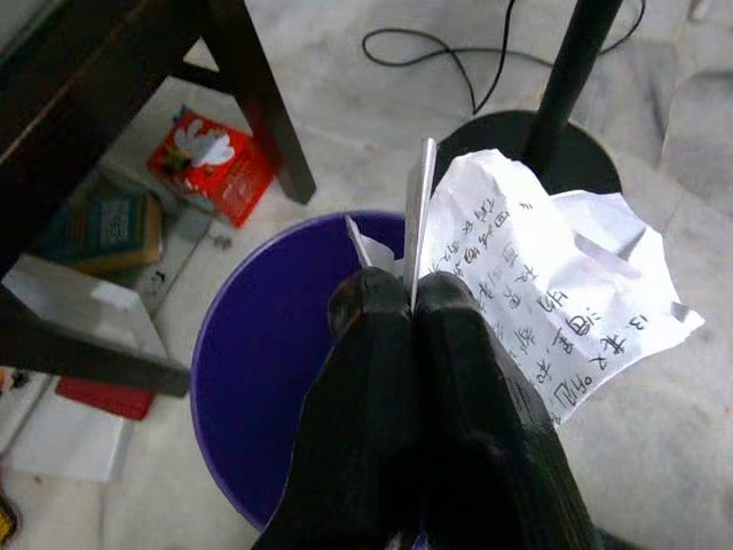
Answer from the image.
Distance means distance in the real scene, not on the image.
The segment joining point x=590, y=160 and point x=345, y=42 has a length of 49.1 centimeters.
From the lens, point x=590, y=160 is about 72.9 centimeters away.
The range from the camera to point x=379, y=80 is 83.9 centimeters.
